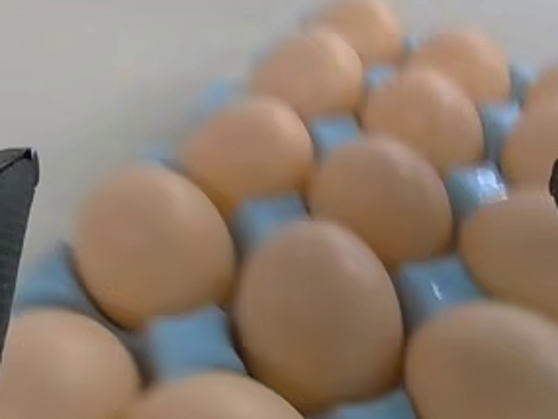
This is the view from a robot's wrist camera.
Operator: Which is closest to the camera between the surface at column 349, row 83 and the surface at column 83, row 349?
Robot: Looks like the surface at column 83, row 349.
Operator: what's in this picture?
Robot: a bunch of brown eggs sitting in a blue tray on a pale surface, with dark gripper tips at the edges.
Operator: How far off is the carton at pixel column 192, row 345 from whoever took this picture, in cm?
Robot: Somewhere near 17.7 cm.
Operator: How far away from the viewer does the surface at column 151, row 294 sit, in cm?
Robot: 18.5 cm from the camera.
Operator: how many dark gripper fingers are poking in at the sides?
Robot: two of them
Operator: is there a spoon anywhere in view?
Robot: no, there's no spoon in view.
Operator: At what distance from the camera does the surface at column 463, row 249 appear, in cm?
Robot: I'd say 20.9 cm.
